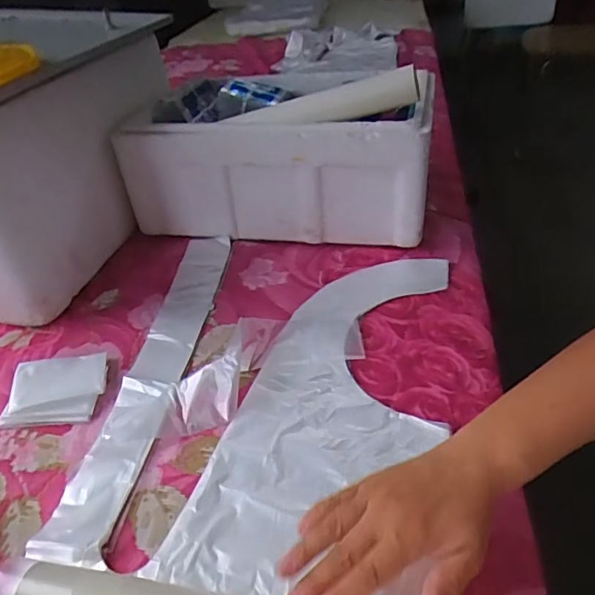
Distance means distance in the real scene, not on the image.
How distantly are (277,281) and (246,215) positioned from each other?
0.10m

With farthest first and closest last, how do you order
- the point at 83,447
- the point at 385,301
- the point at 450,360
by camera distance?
1. the point at 385,301
2. the point at 450,360
3. the point at 83,447

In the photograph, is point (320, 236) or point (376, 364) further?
point (320, 236)

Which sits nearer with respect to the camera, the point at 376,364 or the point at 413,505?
the point at 413,505

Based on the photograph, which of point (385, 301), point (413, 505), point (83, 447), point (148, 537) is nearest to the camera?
point (413, 505)

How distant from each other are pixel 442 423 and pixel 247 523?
0.18 m

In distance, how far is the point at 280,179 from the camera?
61.0 cm

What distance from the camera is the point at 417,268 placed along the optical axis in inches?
24.06

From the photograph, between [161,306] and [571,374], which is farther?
[161,306]

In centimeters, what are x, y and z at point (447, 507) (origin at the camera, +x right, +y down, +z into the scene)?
(9.2, 12.8, 30.8)

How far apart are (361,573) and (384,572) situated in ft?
0.04

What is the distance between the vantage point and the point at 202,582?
0.35 metres

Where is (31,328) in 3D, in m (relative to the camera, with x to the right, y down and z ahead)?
(-0.303, 0.035, 0.574)

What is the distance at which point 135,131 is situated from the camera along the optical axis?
623 mm

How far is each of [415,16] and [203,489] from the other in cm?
276.1

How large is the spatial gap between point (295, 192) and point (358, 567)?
428mm

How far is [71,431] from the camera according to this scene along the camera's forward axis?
461 mm

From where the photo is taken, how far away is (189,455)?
0.43 meters

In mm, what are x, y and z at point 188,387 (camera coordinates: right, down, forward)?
(-101, 84, 469)

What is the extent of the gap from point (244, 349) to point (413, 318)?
0.18 metres

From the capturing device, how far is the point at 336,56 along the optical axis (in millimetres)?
1473

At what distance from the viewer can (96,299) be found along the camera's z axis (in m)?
0.61

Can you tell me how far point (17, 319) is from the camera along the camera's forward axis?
571mm
